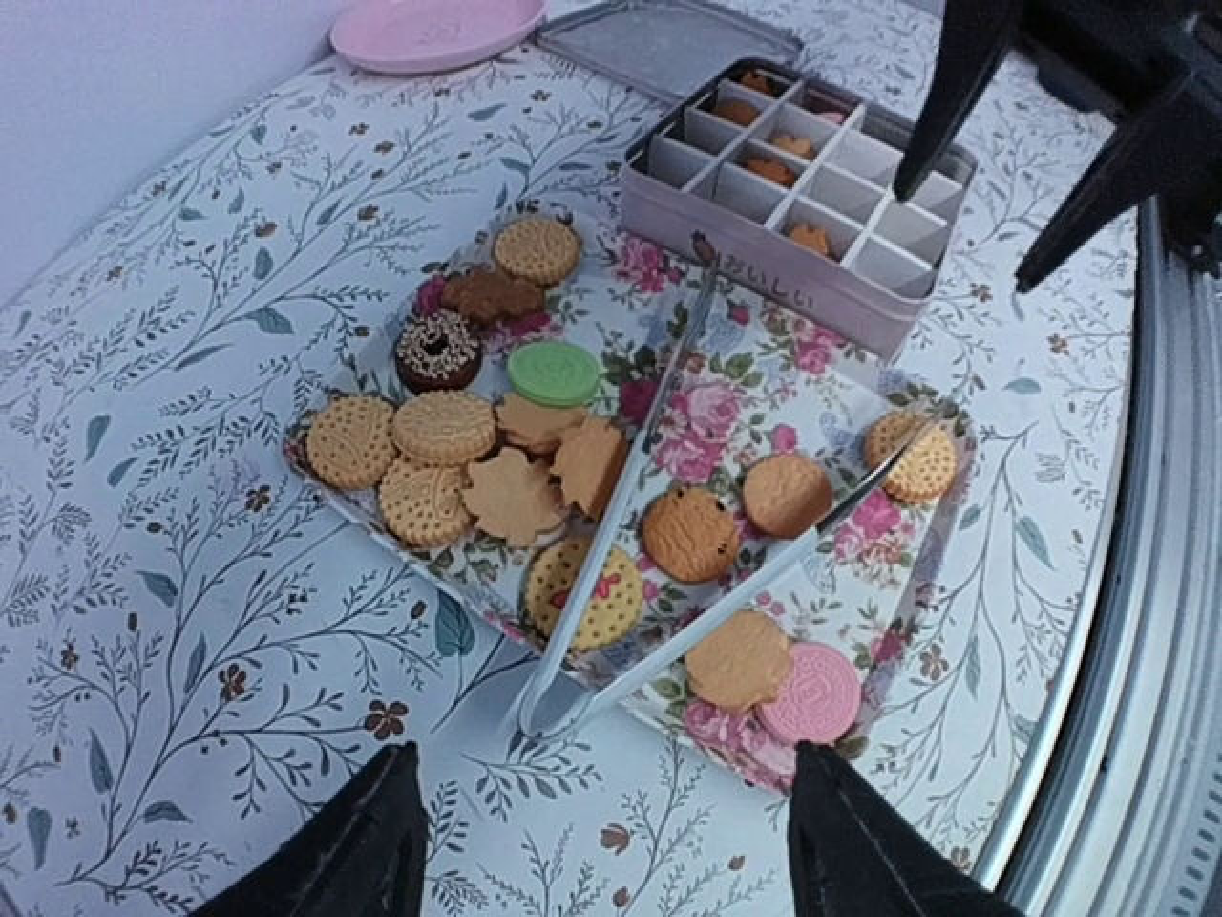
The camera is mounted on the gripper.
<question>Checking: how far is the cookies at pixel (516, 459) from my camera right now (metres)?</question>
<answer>0.278 metres.</answer>
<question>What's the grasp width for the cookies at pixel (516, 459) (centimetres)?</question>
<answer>3.7 centimetres.</answer>
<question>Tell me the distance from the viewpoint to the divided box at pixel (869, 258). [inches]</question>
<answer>12.4 inches.</answer>
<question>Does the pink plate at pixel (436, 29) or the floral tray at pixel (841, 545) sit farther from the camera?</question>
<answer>The pink plate.</answer>
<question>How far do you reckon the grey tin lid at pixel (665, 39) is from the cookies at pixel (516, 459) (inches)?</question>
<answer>17.5 inches.</answer>
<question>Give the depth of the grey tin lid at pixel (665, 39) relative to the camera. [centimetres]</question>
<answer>50.4 centimetres.</answer>
